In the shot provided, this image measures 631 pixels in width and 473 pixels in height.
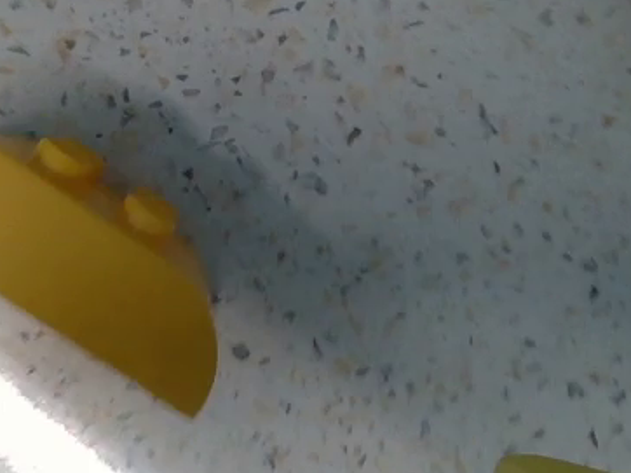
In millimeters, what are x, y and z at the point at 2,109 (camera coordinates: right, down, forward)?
(-59, -24, 122)

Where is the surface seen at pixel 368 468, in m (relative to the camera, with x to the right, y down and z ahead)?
(0.011, 0.049, 0.146)

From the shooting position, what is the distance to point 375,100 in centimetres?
13.4

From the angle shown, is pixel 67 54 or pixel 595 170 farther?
pixel 595 170

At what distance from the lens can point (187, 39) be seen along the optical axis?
0.414 feet

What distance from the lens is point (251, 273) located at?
5.32 inches

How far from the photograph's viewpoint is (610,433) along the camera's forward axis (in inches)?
6.06

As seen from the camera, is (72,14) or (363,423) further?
(363,423)

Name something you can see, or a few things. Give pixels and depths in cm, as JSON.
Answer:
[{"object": "yellow curved brick", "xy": [56, 264], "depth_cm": 9.8}]

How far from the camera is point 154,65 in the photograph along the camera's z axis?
0.13 m

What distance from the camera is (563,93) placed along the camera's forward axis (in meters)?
0.14

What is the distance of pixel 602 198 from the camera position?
0.14 meters

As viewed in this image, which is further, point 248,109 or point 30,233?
point 248,109

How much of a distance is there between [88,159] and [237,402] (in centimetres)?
6.1

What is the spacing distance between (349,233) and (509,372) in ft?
0.15

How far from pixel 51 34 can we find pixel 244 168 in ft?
0.14

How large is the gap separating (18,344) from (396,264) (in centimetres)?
7.7

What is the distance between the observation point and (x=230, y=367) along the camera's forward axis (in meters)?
0.14
